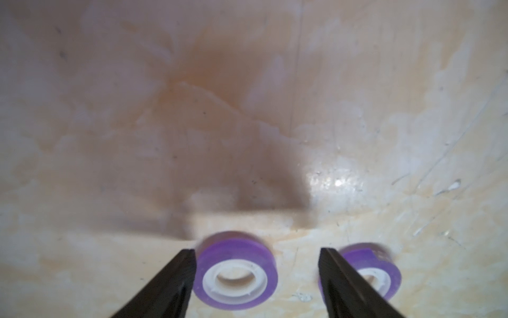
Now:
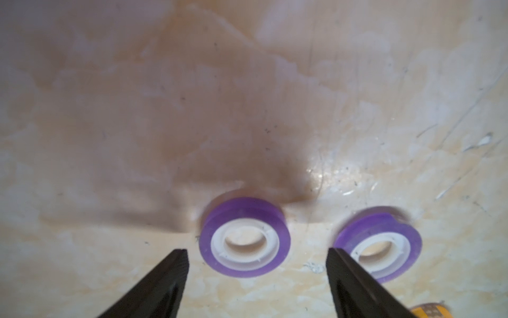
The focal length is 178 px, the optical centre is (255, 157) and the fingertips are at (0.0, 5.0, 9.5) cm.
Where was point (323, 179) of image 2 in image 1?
[307, 221]
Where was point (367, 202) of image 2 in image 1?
[349, 239]
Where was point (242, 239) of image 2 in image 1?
[233, 274]
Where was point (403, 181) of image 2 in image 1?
[382, 221]
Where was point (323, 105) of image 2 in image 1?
[304, 160]
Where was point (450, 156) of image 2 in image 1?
[423, 199]
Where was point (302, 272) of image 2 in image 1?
[290, 301]
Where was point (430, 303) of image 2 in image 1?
out of view
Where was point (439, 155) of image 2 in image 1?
[413, 199]
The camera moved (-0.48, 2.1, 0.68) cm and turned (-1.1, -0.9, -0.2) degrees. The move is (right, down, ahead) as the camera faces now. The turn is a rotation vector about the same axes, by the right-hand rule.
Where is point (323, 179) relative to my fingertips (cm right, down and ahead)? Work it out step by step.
In image 1: (307, 221)
Lens distortion: small, but non-square pixels can throw off triangulation
Depth by eye ≈ 9.4 cm
Right of the camera = (x − centre x) × depth ÷ focal length = (323 − 255) × 9.4 ÷ 178 = 3.6 cm
Down from the camera = (y − centre y) × depth ÷ focal length = (179 − 157) × 9.4 ÷ 178 = 1.2 cm
Offset = (right, down, depth) − fingertips = (3.6, 1.2, 9.4) − (0.0, 5.0, 9.5) = (3.6, -3.8, -0.1) cm
Between the fingers? no
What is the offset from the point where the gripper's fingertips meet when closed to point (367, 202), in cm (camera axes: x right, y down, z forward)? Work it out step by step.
In image 1: (349, 239)
Lens distortion: small
With the camera's turn undone = (349, 239) rotated by (1.1, 0.9, 0.2) degrees = (351, 236)
Shift in y = 236 − 202 = 34 px
Pixels from centre = 236 − 157 = 79 px
Depth = (focal length × move down − pixels from centre × move ahead) ÷ shift = (178 × 2.1 − 79 × 0.68) ÷ 34 = (373.8 − 53.72) ÷ 34 = 320.08 ÷ 34 = 9.4 cm
Right of the camera ≈ 5.9 cm
Down from the camera ≈ 2.2 cm
Offset = (right, down, depth) − fingertips = (5.9, 2.2, 9.4) − (0.0, 5.0, 9.5) = (5.9, -2.8, -0.1) cm
Between the fingers? no
